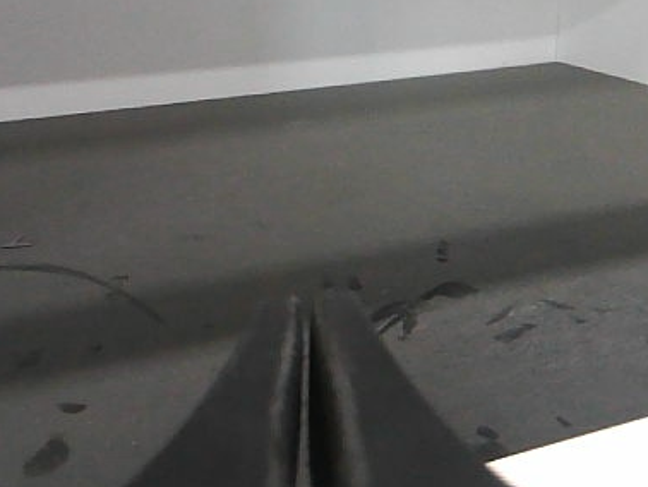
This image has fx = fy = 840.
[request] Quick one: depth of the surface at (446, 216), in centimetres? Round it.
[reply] about 64 cm
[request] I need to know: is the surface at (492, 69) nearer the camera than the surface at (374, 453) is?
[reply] no
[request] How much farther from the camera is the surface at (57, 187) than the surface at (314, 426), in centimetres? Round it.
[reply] about 61 cm
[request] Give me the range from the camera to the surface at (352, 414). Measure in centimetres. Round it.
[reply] about 9 cm
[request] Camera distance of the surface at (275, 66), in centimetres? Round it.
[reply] about 101 cm
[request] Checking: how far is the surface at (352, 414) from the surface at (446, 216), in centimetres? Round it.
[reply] about 56 cm
